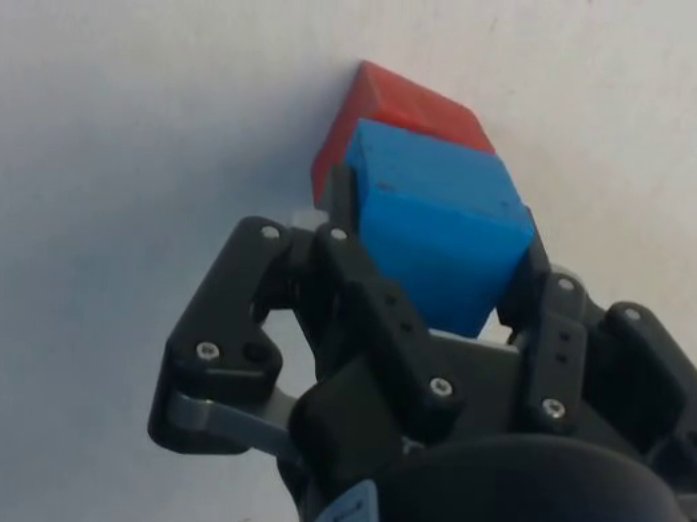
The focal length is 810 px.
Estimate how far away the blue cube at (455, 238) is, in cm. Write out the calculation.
Real span ≈ 4.5 cm
Edge pixels: (360, 212), (521, 256)
Span in the image = √((521 - 360)² + (256 - 212)²) = 167 px
Distance = focal length · real span / span in the image = 810 · 4.5 / 167 = 21.8 cm
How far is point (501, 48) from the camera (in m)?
0.311
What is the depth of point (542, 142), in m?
0.333
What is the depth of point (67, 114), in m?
0.316
